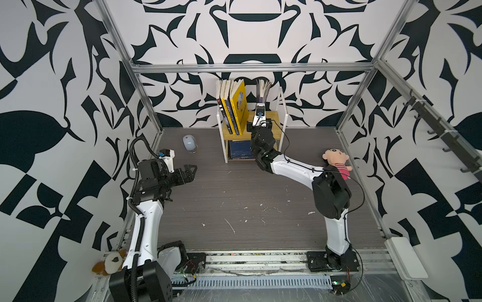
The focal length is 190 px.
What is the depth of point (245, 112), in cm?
93.1
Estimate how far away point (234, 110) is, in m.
0.816
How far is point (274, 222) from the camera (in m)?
0.862
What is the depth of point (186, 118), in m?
1.227
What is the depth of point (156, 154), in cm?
69.3
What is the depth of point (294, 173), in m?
0.604
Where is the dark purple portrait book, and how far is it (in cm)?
(227, 100), 77.4 cm
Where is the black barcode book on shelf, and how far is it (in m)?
(220, 102), 0.782 m
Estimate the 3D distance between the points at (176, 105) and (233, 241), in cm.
82.3
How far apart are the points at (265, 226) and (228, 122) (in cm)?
49.4
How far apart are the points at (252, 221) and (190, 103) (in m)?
0.751
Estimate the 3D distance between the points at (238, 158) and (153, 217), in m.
0.589
